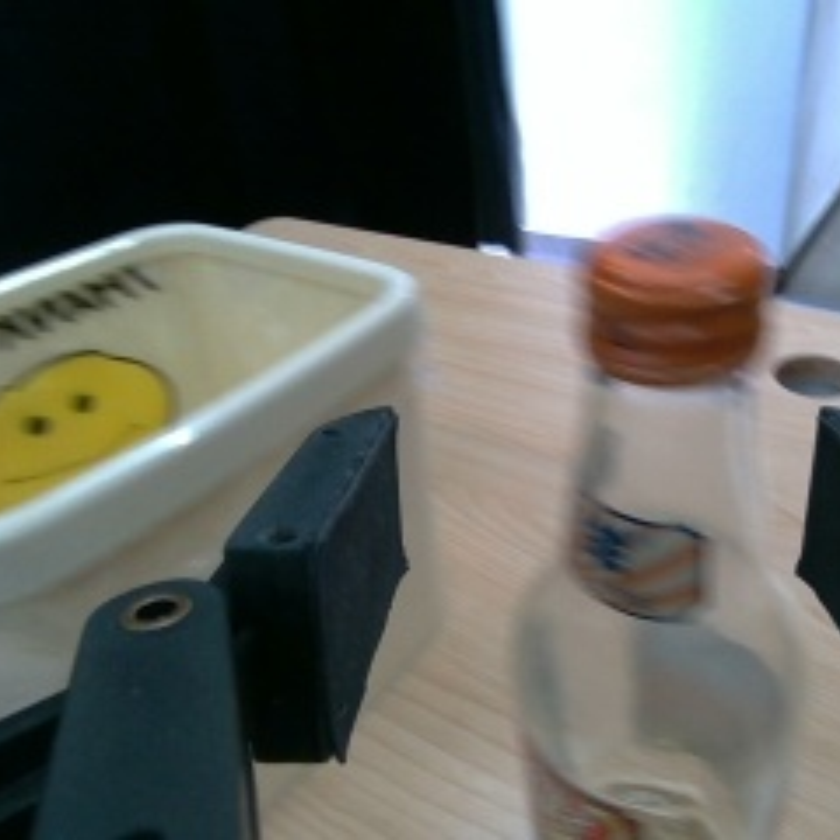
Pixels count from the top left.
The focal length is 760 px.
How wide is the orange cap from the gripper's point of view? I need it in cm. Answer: ~2.4 centimeters
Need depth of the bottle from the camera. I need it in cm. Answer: ~13.0 centimeters
